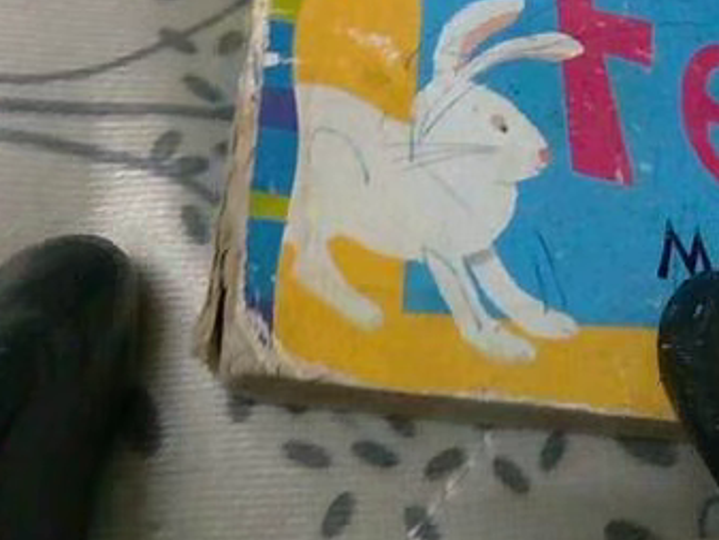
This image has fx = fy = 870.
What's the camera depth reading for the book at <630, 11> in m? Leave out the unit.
0.120
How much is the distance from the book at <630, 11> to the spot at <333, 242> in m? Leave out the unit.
0.058
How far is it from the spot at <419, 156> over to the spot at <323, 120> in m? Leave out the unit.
0.012
